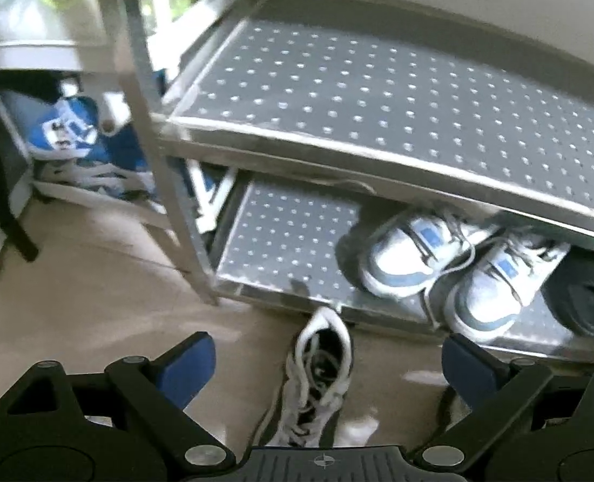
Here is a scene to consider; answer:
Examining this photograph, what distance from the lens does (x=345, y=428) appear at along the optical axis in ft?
1.545

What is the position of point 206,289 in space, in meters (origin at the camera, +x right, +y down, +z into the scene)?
(-0.121, 0.064, 0.521)

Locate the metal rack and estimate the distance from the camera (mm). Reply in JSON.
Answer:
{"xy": [429, 113], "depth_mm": 309}

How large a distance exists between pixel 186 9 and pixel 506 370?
0.382 metres

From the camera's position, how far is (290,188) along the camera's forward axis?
0.599 metres

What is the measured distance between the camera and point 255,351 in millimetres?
521

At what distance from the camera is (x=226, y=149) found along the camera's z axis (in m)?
0.285

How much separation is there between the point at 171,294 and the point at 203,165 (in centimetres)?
19.0

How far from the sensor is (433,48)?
37.0 centimetres

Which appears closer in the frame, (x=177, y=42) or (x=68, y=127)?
(x=177, y=42)

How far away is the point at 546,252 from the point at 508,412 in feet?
1.513

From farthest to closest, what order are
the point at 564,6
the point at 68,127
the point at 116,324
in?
the point at 116,324
the point at 68,127
the point at 564,6

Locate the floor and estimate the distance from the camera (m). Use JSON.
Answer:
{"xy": [94, 296], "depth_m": 0.556}

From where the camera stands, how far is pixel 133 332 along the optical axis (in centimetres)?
52.9

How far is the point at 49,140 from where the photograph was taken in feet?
1.615

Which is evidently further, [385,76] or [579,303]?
[579,303]

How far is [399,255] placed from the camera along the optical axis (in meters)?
0.476

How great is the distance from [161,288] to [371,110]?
40.6 centimetres

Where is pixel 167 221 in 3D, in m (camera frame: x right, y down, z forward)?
(-0.188, -0.028, 0.560)
